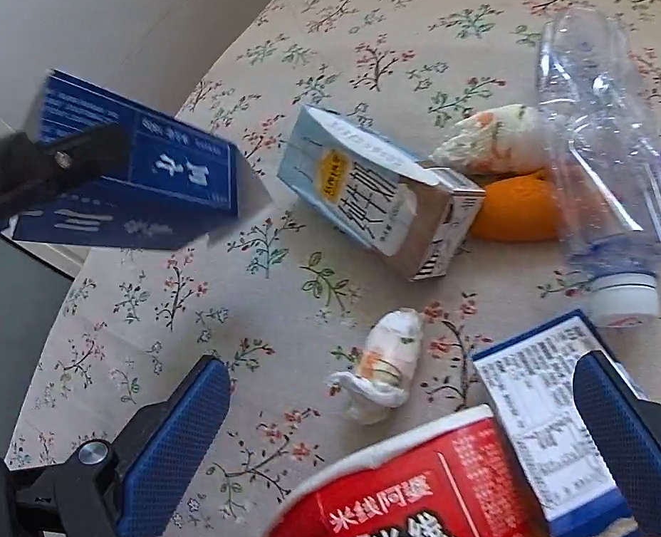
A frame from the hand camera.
farther item, the orange peel seen at (514,211) vs the blue-and-white box seen at (553,439):
the orange peel
the crumpled tissue seen at (386,360) camera range:
190 mm
camera-to-surface at (67,410) distance:
312 mm
